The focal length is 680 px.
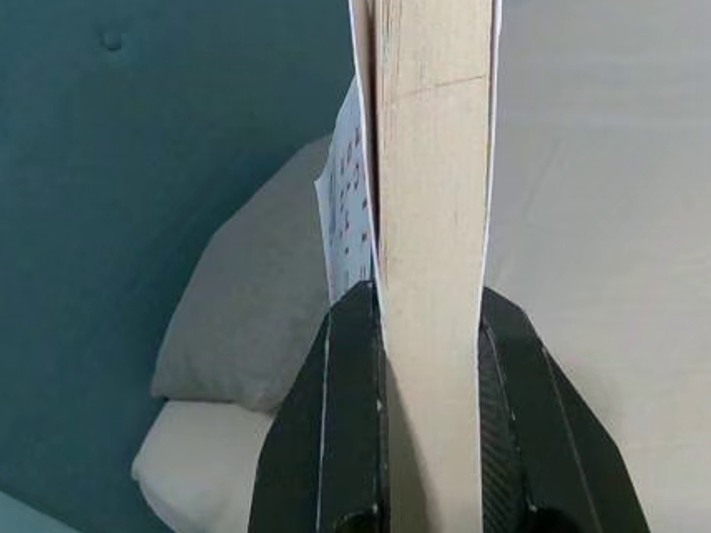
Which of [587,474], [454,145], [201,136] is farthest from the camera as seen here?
[201,136]

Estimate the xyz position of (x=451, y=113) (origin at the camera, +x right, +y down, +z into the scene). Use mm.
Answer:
(14, -22, 98)

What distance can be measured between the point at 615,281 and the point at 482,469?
1.606 ft

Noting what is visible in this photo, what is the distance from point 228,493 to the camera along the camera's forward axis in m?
0.659

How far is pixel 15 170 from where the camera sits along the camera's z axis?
2.311 feet

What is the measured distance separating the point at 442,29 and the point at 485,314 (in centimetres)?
4.2

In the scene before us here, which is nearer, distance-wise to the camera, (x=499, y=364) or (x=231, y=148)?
(x=499, y=364)

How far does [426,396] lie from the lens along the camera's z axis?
0.090 metres

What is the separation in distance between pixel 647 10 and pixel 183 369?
0.656 m

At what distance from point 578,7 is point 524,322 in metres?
0.873

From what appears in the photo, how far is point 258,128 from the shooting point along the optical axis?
0.908 metres

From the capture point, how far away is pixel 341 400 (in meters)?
0.080

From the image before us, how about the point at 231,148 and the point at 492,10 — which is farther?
the point at 231,148

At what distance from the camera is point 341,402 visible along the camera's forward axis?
0.262 ft

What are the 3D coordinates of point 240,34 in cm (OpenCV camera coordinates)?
(-15.1, -30.3, 88.0)

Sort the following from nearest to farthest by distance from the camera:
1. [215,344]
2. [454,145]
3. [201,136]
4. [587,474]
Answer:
[587,474], [454,145], [215,344], [201,136]

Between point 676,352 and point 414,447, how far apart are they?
1.417ft

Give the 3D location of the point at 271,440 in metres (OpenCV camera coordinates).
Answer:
(-0.009, 0.019, 0.077)

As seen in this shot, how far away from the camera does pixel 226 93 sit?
0.871 m

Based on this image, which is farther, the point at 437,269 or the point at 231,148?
the point at 231,148

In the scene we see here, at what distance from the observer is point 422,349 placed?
0.091 m

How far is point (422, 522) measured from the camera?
0.089 meters
